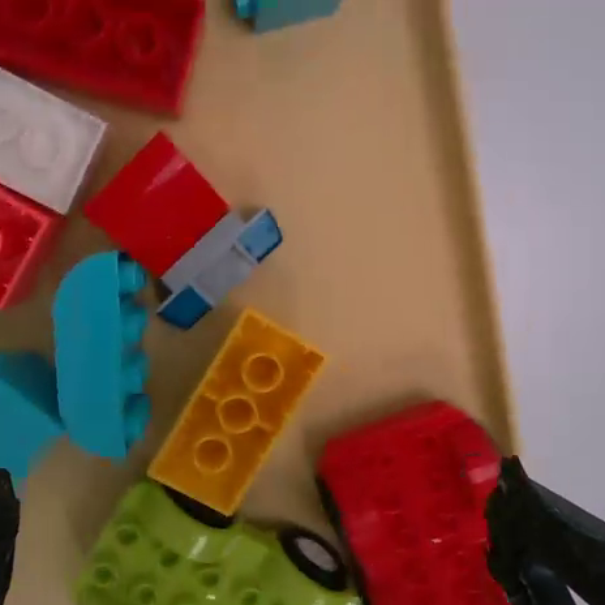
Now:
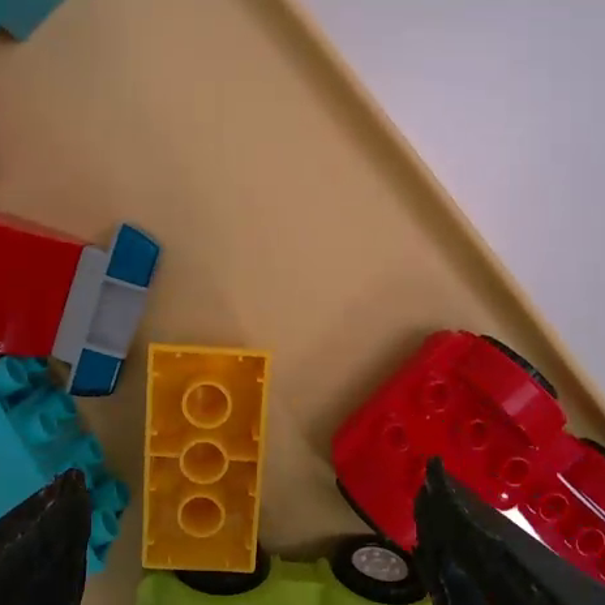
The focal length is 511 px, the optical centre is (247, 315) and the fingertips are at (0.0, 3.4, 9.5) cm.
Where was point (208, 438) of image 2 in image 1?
[250, 398]
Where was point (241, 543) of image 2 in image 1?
[231, 489]
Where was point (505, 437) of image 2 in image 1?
[456, 497]
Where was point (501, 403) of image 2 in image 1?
[467, 471]
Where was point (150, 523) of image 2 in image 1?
[171, 443]
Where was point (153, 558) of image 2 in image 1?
[157, 471]
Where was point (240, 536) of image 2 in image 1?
[232, 484]
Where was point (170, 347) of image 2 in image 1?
[261, 317]
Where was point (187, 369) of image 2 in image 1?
[261, 339]
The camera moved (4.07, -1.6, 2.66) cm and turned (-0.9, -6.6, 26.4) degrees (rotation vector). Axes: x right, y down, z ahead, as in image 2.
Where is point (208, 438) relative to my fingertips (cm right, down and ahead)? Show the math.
Match in image 1: (250, 398)
Lens distortion: small
Corrected for the turn = (250, 398) rotated by (0.9, 6.6, -26.4) degrees = (342, 367)
Parallax in x = 342 - 208 = 134 px
Pixels from centre = 342 - 247 = 95 px
Depth = (focal length * move right - pixels from centre * move ahead) / parallax = (511 * 4.07 - 95 * 2.66) / 134 = (2079.77 - 252.7) / 134 = 1827.07 / 134 = 13.6 cm
Right of the camera = (x - centre x) * depth / focal length = (208 - 247) * 13.6 / 511 = -1.0 cm
Down from the camera = (y - centre y) * depth / focal length = (438 - 315) * 13.6 / 511 = 3.3 cm
Offset = (right, down, depth) - fingertips = (-1.0, 3.3, 13.6) - (0.0, 3.4, 9.5) = (-1.0, -0.1, 4.1) cm
Between the fingers? no
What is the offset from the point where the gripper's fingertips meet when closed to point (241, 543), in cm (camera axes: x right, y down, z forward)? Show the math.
Match in image 1: (231, 489)
Lens distortion: small
Corrected for the turn = (231, 489) rotated by (0.9, 6.6, -26.4) degrees = (366, 458)
Parallax in x = 366 - 241 = 125 px
Pixels from centre = 366 - 247 = 119 px
Depth = (focal length * move right - pixels from centre * move ahead) / parallax = (511 * 4.07 - 119 * 2.66) / 125 = (2079.77 - 316.54) / 125 = 1763.23 / 125 = 14.1 cm
Right of the camera = (x - centre x) * depth / focal length = (241 - 247) * 14.1 / 511 = -0.2 cm
Down from the camera = (y - centre y) * depth / focal length = (543 - 315) * 14.1 / 511 = 6.3 cm
Offset = (right, down, depth) - fingertips = (-0.2, 6.3, 14.1) - (0.0, 3.4, 9.5) = (-0.2, 2.9, 4.6) cm
Between the fingers? no
